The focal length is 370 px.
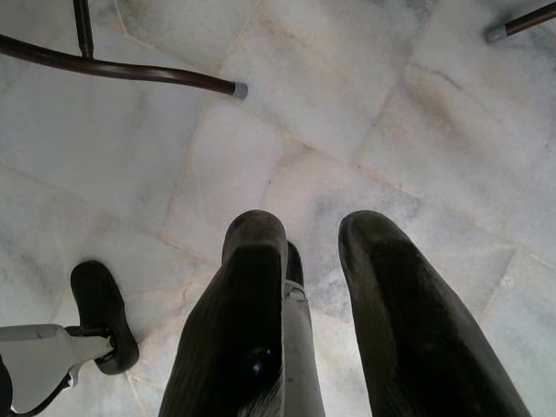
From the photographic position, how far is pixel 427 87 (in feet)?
2.078

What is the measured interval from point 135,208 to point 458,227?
1.852 feet

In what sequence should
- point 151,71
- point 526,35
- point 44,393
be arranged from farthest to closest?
point 526,35, point 151,71, point 44,393

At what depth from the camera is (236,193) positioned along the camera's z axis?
2.120 ft

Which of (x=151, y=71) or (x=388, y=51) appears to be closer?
(x=151, y=71)

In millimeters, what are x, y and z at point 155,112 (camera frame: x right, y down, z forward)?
(-214, -167, 647)

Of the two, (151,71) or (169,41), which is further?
(169,41)

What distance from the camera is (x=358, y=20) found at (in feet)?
2.079

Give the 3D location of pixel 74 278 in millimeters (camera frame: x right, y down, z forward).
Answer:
(-344, 119, 629)

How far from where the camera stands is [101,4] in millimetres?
647

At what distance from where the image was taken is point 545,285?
64.5 cm

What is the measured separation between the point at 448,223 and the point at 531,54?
12.70 inches

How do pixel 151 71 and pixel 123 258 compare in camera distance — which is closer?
pixel 151 71

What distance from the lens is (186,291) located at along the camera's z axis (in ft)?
2.140

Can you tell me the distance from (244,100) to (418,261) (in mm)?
610

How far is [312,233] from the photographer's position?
645mm

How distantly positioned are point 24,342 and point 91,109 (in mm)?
411

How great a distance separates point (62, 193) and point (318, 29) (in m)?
0.531

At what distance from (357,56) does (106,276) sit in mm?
573

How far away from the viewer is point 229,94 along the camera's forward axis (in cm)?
62.6

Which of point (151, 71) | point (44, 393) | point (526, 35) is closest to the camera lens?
point (44, 393)

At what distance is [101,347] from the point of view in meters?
0.560

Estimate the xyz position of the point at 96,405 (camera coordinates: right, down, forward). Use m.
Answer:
(-0.324, 0.350, 0.663)
